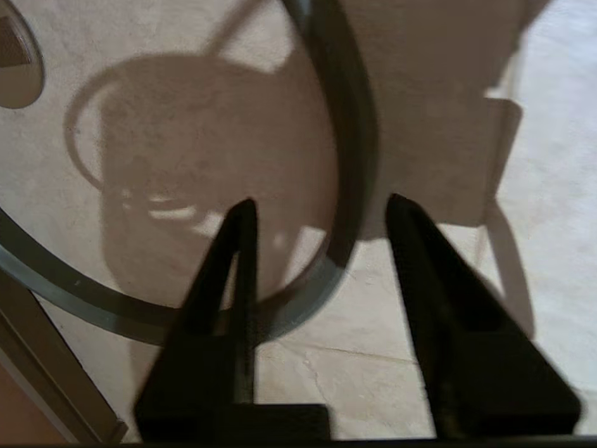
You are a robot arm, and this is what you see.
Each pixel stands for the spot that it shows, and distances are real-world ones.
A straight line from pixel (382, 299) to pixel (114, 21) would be 7.1 inches long.
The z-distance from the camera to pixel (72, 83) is 7.3 inches.
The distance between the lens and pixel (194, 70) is 6.7 inches.
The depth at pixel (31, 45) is 7.1 inches.
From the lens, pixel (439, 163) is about 6.7 inches away.
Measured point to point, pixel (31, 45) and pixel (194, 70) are 3.1 inches apart.
